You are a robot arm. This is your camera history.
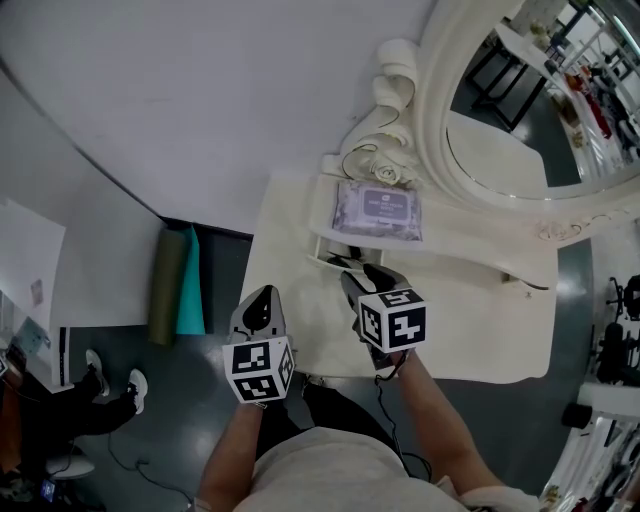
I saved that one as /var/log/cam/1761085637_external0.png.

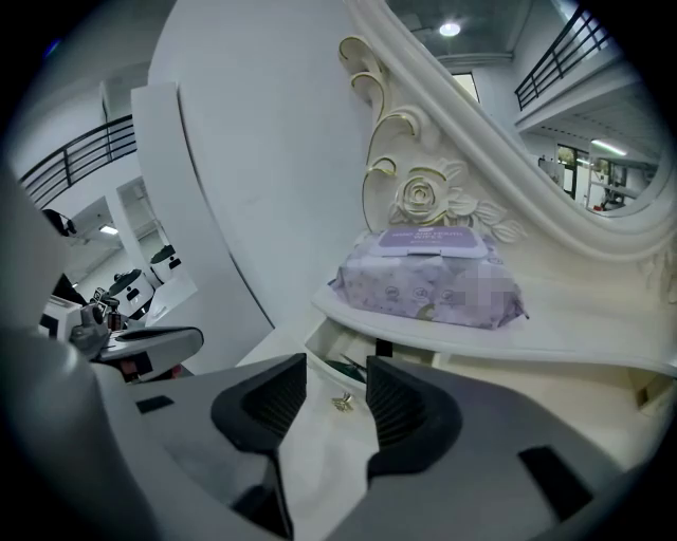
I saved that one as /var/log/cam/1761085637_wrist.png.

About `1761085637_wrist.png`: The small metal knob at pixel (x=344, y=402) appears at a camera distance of 13 centimeters.
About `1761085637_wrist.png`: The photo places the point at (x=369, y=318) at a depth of 16 centimeters.
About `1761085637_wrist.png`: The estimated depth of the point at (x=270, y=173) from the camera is 33 centimeters.
